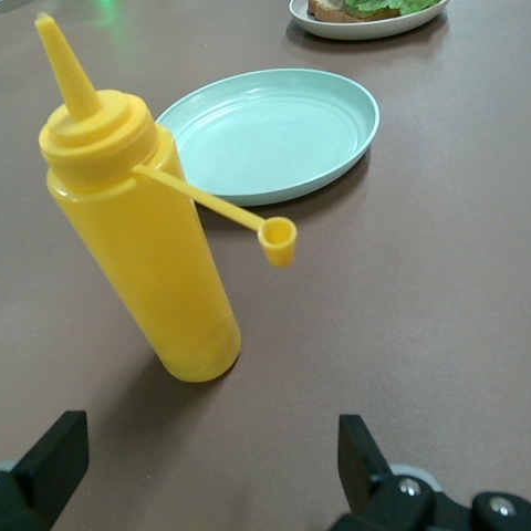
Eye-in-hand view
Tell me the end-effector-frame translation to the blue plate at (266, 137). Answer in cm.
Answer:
right by 3.2 centimeters / up by 14.9 centimeters / forward by 23.9 centimeters
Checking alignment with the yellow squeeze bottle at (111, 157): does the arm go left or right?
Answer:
left
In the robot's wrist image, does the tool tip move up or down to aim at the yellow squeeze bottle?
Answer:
up
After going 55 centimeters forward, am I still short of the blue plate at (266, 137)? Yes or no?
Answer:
no
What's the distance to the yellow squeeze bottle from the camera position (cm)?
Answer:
around 13.1 centimeters
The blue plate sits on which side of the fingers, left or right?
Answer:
right
